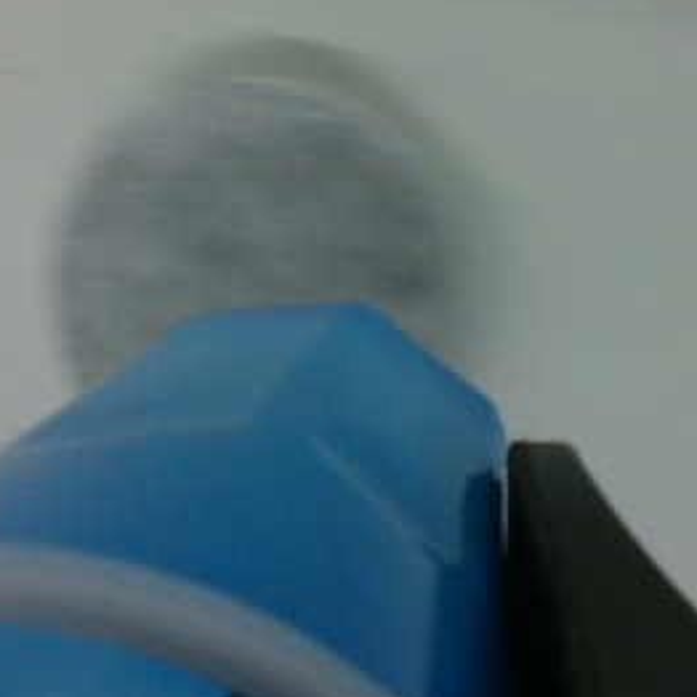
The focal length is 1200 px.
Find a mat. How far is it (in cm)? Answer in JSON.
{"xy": [259, 200], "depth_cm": 22.6}
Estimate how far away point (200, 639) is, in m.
0.12
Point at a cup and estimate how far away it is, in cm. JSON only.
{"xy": [206, 509], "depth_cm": 16.7}
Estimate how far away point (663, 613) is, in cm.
8.6
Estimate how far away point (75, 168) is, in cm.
23.7
